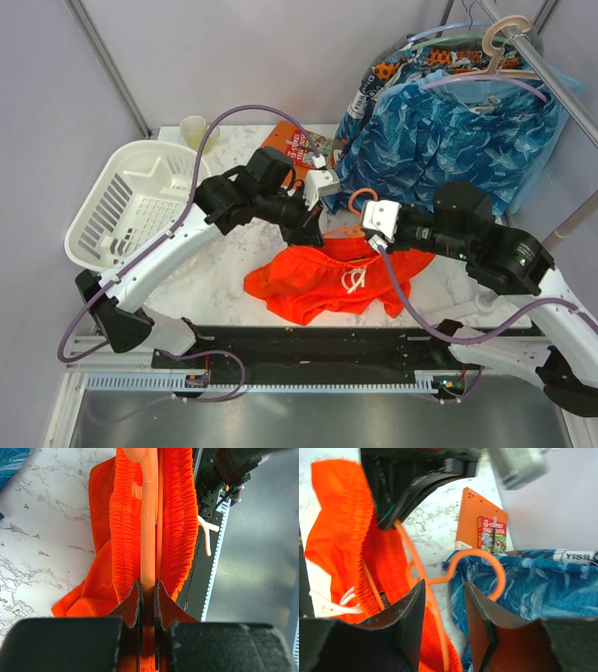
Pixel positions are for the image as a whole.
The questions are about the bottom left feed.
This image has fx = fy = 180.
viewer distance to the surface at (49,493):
0.368m
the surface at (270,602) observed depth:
0.546m
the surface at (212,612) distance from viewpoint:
0.480m
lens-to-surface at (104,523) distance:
0.373m
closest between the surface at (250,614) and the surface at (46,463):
The surface at (46,463)
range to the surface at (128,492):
0.172m
